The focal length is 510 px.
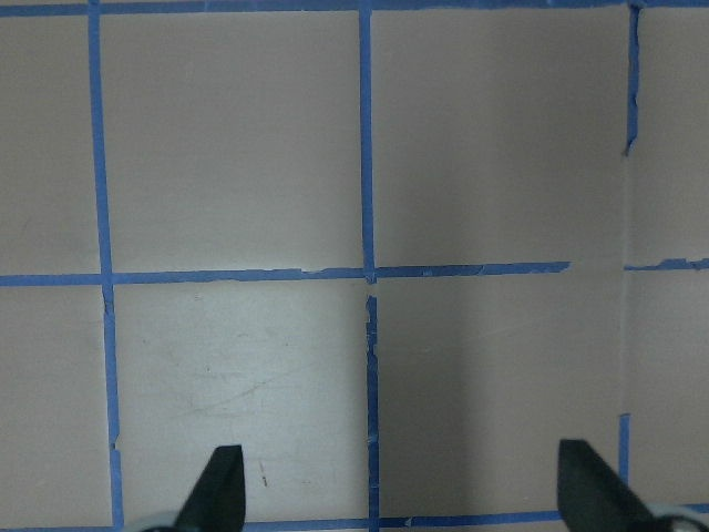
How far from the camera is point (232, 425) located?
0.482 metres

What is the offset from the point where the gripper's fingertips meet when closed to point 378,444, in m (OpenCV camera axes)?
(0.007, 0.110, 0.327)

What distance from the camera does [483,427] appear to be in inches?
19.26

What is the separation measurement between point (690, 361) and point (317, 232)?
0.377m

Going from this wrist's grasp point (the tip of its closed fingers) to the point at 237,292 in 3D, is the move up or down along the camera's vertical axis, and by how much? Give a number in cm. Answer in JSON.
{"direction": "up", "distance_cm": 3.5}

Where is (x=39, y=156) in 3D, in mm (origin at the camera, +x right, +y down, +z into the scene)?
(-286, -100, 460)

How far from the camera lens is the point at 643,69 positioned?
1.543 feet

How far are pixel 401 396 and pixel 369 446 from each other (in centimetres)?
5.7

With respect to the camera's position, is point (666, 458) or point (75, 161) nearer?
point (75, 161)

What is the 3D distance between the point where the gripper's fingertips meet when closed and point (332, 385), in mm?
328

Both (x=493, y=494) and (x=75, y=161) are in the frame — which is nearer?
(x=75, y=161)

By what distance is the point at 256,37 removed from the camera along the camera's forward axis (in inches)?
18.05

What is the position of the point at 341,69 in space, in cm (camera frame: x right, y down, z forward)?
(-1.4, -17.9, 46.3)

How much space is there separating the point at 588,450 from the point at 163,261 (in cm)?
41.4

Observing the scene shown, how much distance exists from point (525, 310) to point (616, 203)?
131 millimetres

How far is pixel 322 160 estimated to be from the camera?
468mm

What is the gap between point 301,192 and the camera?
0.469m

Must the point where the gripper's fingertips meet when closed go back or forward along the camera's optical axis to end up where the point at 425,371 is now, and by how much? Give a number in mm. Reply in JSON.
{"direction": "forward", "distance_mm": 324}

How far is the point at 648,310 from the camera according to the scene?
0.486 metres

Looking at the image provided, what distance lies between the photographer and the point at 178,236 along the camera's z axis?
46.8 cm

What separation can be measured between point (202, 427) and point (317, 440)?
108mm

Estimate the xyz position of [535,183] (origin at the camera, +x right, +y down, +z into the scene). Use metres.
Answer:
(0.164, -0.078, 0.475)

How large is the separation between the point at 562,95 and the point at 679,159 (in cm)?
12.6

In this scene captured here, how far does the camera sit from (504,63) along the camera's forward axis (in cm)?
46.7
